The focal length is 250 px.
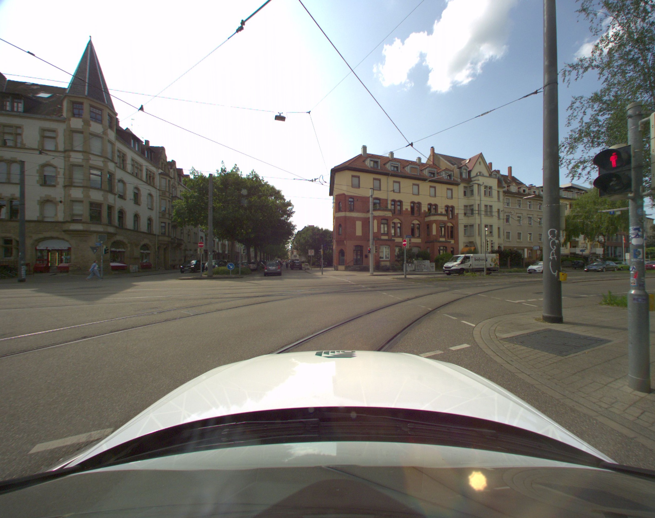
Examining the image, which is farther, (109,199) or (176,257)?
(176,257)

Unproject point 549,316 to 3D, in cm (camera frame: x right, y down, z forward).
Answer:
(522, 139, 589)

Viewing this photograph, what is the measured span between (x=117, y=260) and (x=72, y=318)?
34289 mm

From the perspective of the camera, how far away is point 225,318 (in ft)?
20.9

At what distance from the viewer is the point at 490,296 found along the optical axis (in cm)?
1014

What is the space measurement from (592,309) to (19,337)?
46.4 ft

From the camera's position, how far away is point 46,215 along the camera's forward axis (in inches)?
974

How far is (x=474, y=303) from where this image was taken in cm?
850

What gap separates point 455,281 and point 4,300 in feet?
75.3

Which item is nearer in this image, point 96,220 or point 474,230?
point 96,220

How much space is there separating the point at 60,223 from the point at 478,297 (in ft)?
121

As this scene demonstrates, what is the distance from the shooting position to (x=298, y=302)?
8.85 meters

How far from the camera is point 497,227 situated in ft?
141

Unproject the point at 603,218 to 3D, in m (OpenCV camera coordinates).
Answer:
(39.92, -5.70, 36.12)

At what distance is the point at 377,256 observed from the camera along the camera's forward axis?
3407cm

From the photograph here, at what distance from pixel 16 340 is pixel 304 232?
60942 mm

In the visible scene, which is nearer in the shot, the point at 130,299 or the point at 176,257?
the point at 130,299

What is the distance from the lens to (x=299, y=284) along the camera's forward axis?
15.5m

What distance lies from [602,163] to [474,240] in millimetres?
44352

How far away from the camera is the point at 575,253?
55.4 meters

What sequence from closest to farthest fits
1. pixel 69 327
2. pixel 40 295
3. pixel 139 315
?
pixel 69 327 < pixel 139 315 < pixel 40 295

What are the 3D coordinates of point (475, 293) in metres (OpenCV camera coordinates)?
(6.52, 1.58, 11.12)

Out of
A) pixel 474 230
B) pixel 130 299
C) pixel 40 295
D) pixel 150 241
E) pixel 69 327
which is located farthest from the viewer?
pixel 474 230
